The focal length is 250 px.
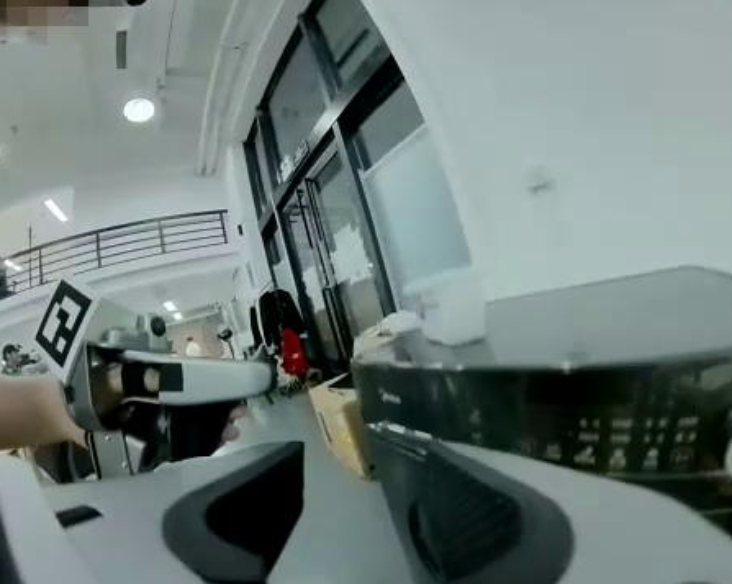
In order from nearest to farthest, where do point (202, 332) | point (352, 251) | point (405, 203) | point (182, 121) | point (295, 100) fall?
1. point (405, 203)
2. point (352, 251)
3. point (295, 100)
4. point (182, 121)
5. point (202, 332)

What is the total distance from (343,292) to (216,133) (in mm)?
4176

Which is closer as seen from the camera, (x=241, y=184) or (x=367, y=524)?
(x=367, y=524)

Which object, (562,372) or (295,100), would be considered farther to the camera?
(295,100)

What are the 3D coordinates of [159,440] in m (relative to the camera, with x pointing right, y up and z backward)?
(-0.162, -0.112, -0.136)

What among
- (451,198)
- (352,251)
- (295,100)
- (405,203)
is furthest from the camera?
(295,100)

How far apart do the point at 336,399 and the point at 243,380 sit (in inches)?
46.40

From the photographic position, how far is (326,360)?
3.13m

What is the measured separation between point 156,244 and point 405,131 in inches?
190.69

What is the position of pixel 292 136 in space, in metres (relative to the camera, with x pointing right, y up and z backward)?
(-0.963, 2.097, -2.991)

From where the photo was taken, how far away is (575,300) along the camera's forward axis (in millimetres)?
359

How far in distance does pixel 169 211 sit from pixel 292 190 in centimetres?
330.4

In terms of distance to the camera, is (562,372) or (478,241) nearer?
(562,372)

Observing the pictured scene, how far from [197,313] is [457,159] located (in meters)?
5.79

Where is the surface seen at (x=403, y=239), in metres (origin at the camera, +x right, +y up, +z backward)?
(0.284, 0.400, -1.855)

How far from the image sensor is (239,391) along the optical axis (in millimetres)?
141

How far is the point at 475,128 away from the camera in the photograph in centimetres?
95.0

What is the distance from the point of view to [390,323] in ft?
5.18

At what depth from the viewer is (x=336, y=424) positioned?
3.975 feet

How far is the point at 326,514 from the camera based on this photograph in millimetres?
897

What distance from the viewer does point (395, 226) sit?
189.7cm

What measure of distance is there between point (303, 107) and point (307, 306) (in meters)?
2.55

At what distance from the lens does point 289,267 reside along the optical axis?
338.0 centimetres
